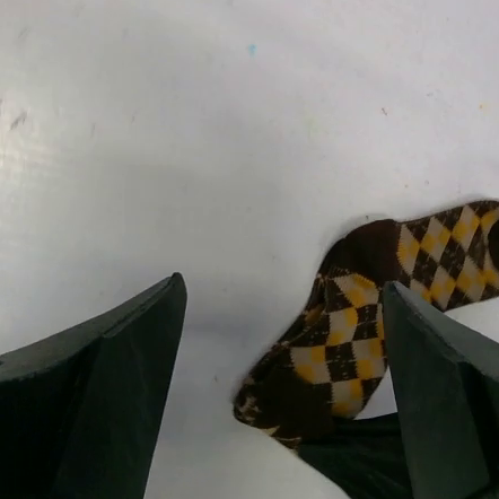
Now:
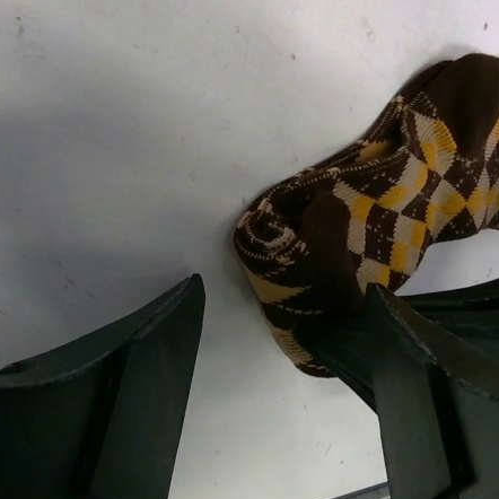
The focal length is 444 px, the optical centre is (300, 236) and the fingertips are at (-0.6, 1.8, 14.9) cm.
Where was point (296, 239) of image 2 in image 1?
[253, 404]
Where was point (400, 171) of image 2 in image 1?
[327, 325]
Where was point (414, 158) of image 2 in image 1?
[336, 312]
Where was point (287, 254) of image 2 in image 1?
[249, 415]
